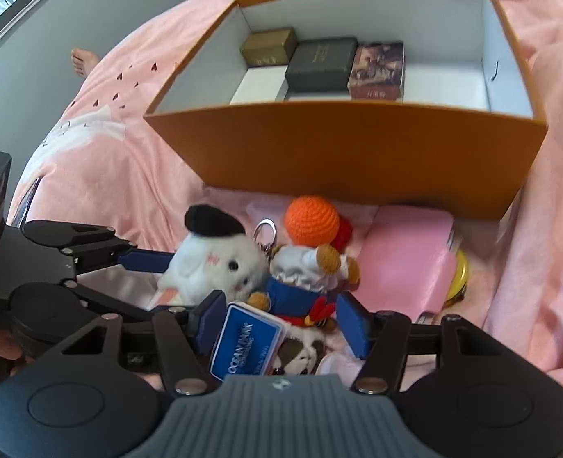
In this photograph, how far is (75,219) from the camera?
258mm

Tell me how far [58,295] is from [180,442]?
138 mm

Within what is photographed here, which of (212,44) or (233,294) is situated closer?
(233,294)

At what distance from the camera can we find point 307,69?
306mm

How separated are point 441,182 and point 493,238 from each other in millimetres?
76

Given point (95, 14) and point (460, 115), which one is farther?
point (95, 14)

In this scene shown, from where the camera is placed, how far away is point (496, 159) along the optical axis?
0.15m

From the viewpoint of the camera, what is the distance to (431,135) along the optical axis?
6.07 inches

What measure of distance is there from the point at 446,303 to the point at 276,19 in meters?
0.35

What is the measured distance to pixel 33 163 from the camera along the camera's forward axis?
336 mm

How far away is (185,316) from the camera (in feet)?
0.32

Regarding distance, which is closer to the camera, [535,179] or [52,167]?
[535,179]

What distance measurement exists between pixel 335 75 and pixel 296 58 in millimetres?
58

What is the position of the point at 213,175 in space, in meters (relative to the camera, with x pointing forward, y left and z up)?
(0.295, 0.066, 0.053)

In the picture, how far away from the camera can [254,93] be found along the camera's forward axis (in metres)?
0.33

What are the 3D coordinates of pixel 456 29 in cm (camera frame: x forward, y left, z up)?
(24.3, -19.1, 21.7)

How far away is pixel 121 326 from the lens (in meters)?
0.08

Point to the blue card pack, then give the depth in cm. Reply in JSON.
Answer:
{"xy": [247, 342], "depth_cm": 18.0}
